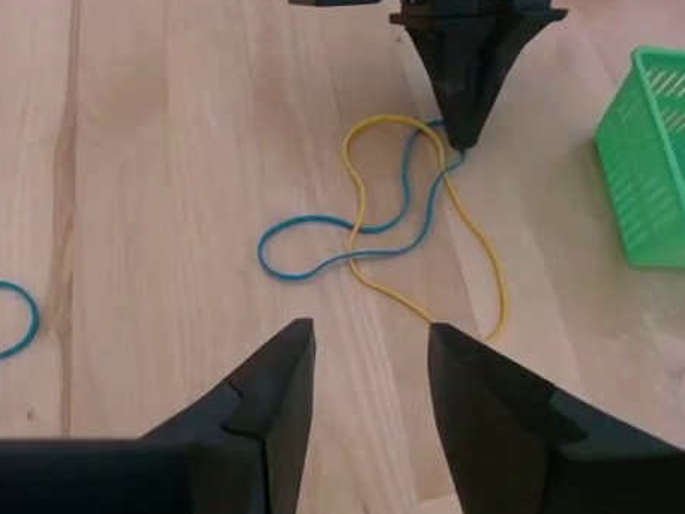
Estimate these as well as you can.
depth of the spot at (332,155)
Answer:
26.7 cm
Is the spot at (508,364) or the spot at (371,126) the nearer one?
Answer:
the spot at (508,364)
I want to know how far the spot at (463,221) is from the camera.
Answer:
26.4 cm
